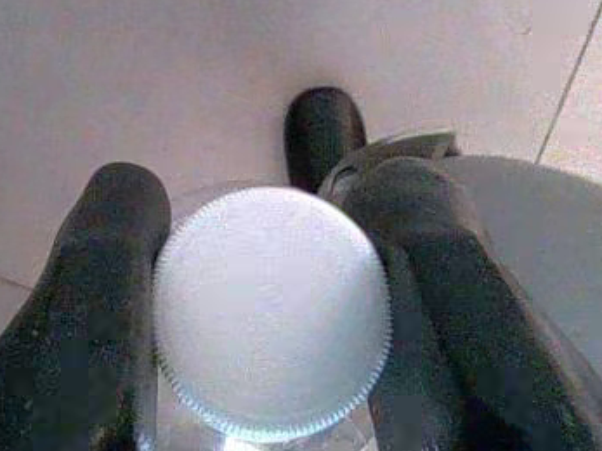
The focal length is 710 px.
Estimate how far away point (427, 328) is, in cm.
6.9
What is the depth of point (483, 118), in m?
0.603
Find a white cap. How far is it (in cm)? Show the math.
Location: (271, 287)
Edges: (272, 188), (272, 441)
Apparent size = 441 − 188 = 253 px
Actual size ≈ 2.8 cm
Distance from the camera = focal length × actual size ÷ apparent size = 710 × 2.8 ÷ 253 = 7.9 cm
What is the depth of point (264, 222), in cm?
8.2
